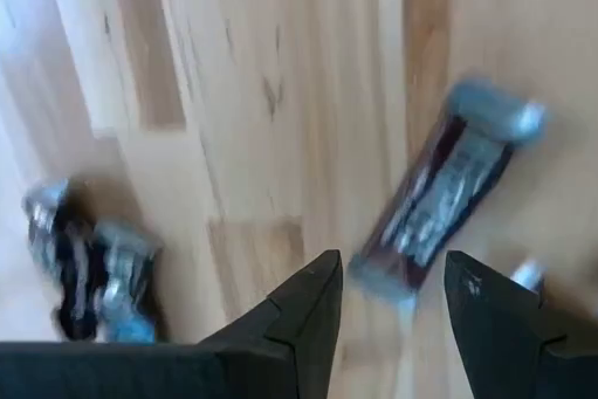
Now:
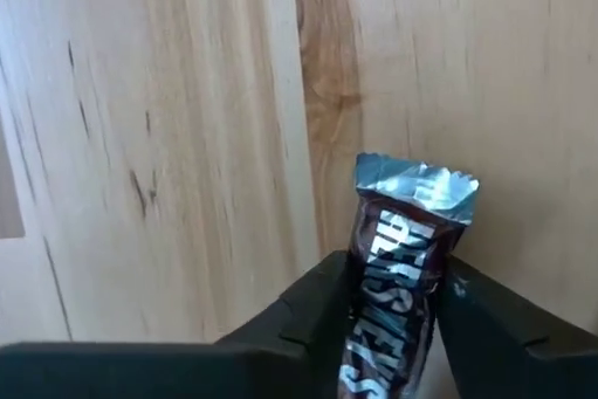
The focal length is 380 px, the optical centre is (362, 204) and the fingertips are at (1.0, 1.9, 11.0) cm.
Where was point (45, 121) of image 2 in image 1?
[199, 34]
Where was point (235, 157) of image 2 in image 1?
[344, 72]
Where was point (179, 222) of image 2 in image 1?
[298, 121]
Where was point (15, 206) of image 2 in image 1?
[179, 102]
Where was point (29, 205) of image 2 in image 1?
[189, 103]
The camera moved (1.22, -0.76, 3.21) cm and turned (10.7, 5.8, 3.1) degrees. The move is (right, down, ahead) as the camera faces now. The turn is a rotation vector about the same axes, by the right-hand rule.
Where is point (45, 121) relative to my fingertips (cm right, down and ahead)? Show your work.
In image 1: (199, 34)
Lens distortion: small
With the camera's turn undone = (199, 34) rotated by (-10.7, -5.8, -3.1) degrees = (156, 117)
Disparity in x = 156 − 45 = 111 px
Pixels from centre = 156 − 362 = -206 px
Depth = (focal length × move right − pixels from centre × move ahead) ÷ disparity = (380 × 1.22 − (-206) × 3.21) ÷ 111 = (463.6 − (-661.26)) ÷ 111 = 1124.86 ÷ 111 = 10.1 cm
Right of the camera ≈ -8.6 cm
Down from the camera ≈ -2.2 cm
Offset = (right, down, depth) − fingertips = (-8.6, -2.2, 10.1) − (1.0, 1.9, 11.0) = (-9.6, -4.1, -0.9) cm
Between the fingers? no
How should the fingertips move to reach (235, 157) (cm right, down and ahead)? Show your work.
In image 1: (344, 72)
Lens distortion: small
With the camera's turn undone = (344, 72) rotated by (-10.7, -5.8, -3.1) degrees = (302, 149)
Disparity in x = 302 − 235 = 67 px
Pixels from centre = 302 − 362 = -60 px
Depth = (focal length × move right − pixels from centre × move ahead) ÷ disparity = (380 × 1.22 − (-60) × 3.21) ÷ 67 = (463.6 − (-192.6)) ÷ 67 = 656.2 ÷ 67 = 9.8 cm
Right of the camera = (x − centre x) × depth ÷ focal length = (235 − 362) × 9.8 ÷ 380 = -3.3 cm
Down from the camera = (y − centre y) × depth ÷ focal length = (157 − 204) × 9.8 ÷ 380 = -1.2 cm
Offset = (right, down, depth) − fingertips = (-3.3, -1.2, 9.8) − (1.0, 1.9, 11.0) = (-4.3, -3.1, -1.2) cm
Between the fingers? no
